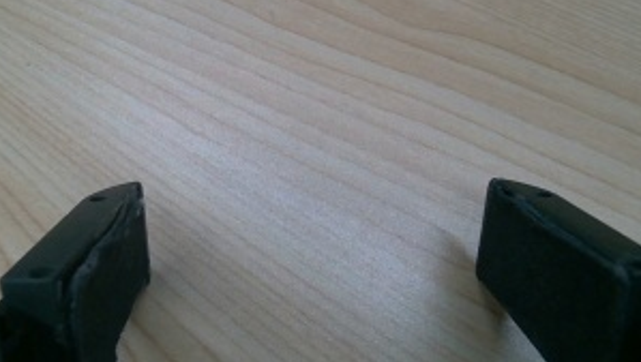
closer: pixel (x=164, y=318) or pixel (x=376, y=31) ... Pixel (x=164, y=318).
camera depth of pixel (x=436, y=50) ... 0.14 m.
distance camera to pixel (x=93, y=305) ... 0.06 m.
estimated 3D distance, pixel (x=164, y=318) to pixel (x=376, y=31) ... 0.10 m.
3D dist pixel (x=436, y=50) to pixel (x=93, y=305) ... 0.12 m.
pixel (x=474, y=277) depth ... 0.11 m.
